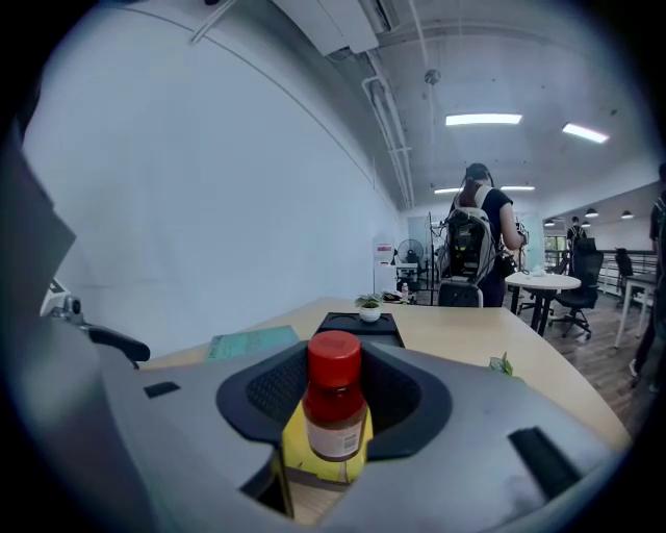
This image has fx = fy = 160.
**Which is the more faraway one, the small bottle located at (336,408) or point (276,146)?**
point (276,146)

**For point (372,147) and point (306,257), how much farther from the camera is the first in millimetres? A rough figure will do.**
1640 mm

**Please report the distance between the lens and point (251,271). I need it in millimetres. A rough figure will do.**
631 mm

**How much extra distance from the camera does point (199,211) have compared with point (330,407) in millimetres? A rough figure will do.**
357 mm

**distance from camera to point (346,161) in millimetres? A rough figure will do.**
1569 mm

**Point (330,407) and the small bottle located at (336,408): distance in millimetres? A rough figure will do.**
4 mm

